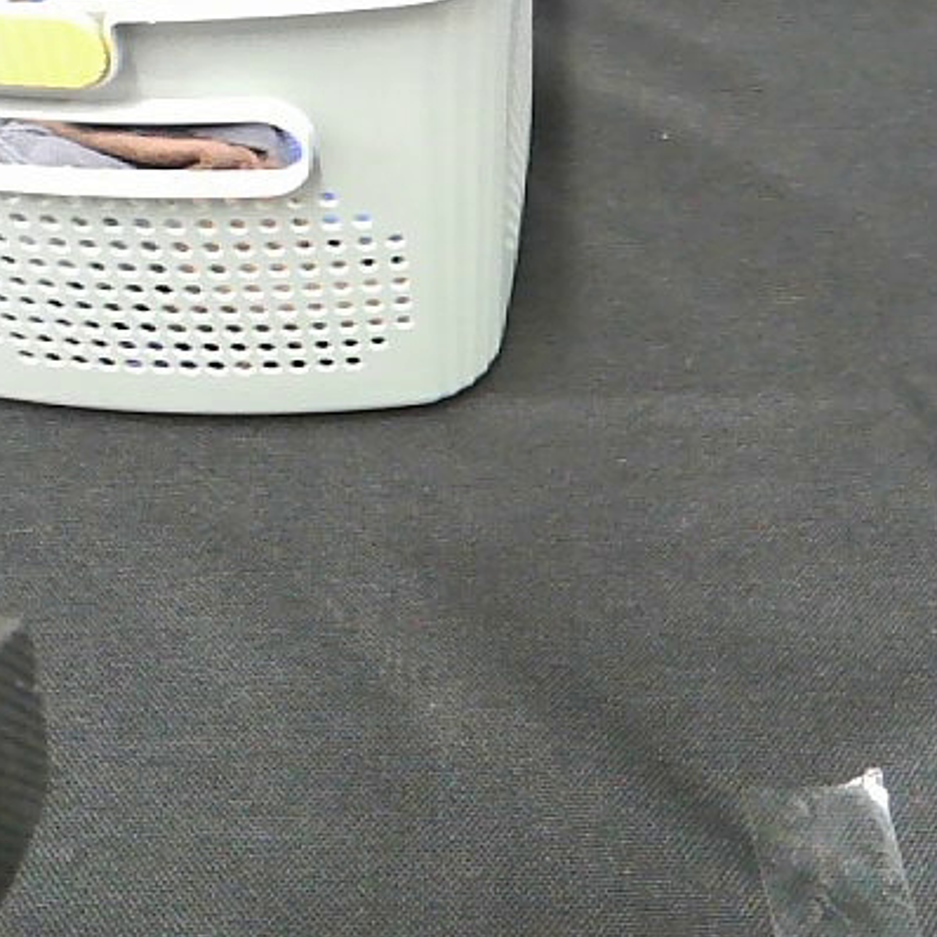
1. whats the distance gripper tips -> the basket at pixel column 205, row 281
About 30.6 cm from the basket at pixel column 205, row 281.
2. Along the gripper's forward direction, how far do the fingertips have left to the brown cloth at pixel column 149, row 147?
Around 30.5 cm to go.
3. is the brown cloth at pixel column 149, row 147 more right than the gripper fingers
No
